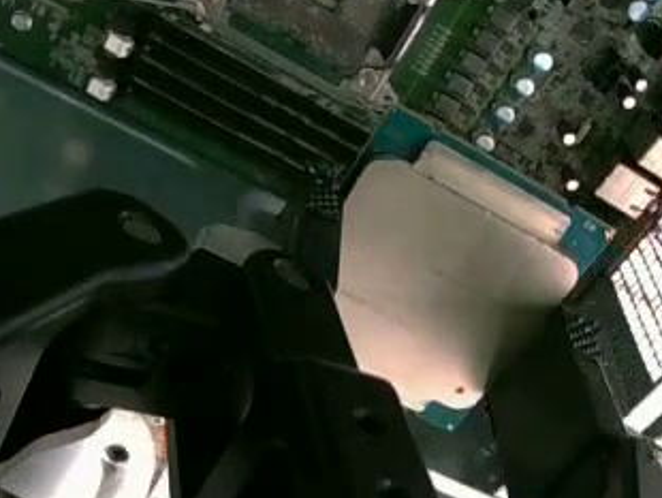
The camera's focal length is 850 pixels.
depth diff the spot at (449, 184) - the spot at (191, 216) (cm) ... -20.8
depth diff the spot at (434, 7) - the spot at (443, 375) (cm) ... 19.2
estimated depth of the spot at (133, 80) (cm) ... 36.8
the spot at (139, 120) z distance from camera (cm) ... 37.8
